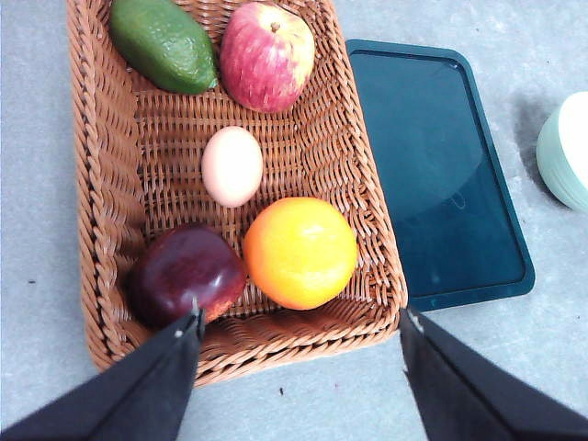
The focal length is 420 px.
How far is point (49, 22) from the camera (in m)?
0.326
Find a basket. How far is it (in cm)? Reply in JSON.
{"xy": [141, 135], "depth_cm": 31.2}
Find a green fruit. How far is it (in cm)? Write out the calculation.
Pixel: (160, 40)
Endpoints: (115, 46), (211, 46)
Span in the image = 211 − 115 = 96 px
Real span ≈ 6.8 cm
Distance from the camera = focal length × real span / span in the image = 420 × 6.8 / 96 = 29.8 cm
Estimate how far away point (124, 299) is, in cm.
24.4
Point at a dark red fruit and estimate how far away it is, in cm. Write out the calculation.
Pixel: (190, 262)
Endpoints: (144, 321), (224, 241)
Span in the image = √((224 − 144)² + (321 − 241)²) = 113 px
Real span ≈ 6.4 cm
Distance from the camera = focal length × real span / span in the image = 420 × 6.4 / 113 = 23.8 cm
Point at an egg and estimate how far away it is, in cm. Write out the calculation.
Pixel: (231, 158)
Endpoints: (231, 127), (231, 207)
Span in the image = 207 − 127 = 80 px
Real span ≈ 5.8 cm
Distance from the camera = focal length × real span / span in the image = 420 × 5.8 / 80 = 30.4 cm
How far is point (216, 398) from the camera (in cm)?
28.7
